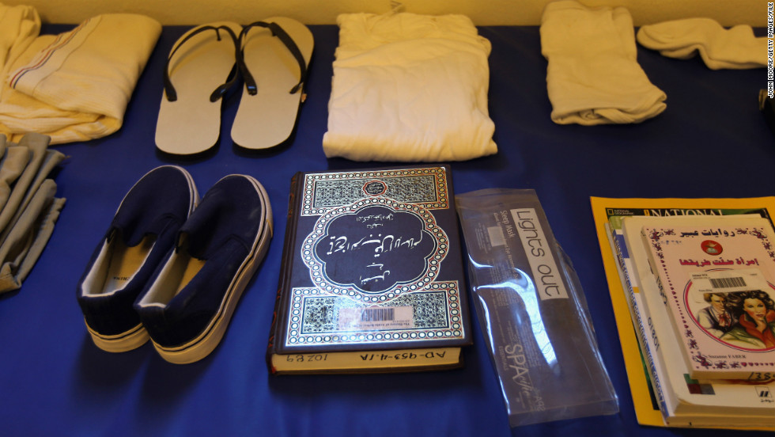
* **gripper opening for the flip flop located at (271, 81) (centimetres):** 9.2
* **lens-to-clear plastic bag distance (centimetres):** 58.4
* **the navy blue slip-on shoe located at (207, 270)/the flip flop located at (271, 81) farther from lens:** flip flop
